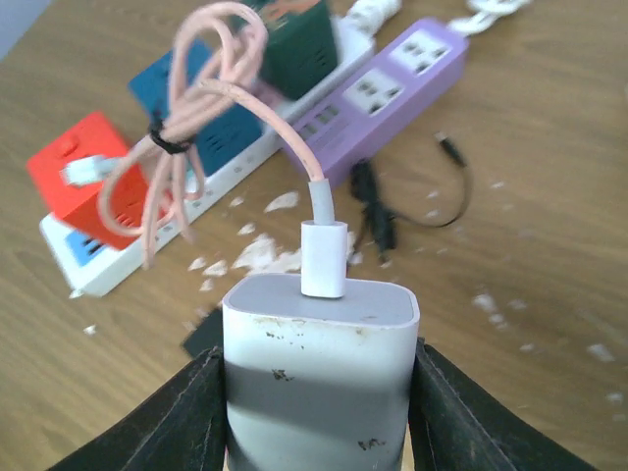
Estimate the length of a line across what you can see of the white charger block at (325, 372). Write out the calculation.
Actual span ≈ 4.1 cm
Endpoints: (226, 372), (411, 372)
Span in pixels = 411 - 226 = 185 px
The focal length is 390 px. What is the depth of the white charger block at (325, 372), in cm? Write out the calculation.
Depth = focal length · actual span / span in pixels = 390 · 4.1 / 185 = 8.6 cm
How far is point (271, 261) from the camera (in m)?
0.286
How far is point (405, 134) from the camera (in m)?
0.303
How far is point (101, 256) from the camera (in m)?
0.282
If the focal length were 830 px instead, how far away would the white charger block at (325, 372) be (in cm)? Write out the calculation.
Depth = focal length · actual span / span in pixels = 830 · 4.1 / 185 = 18.4 cm
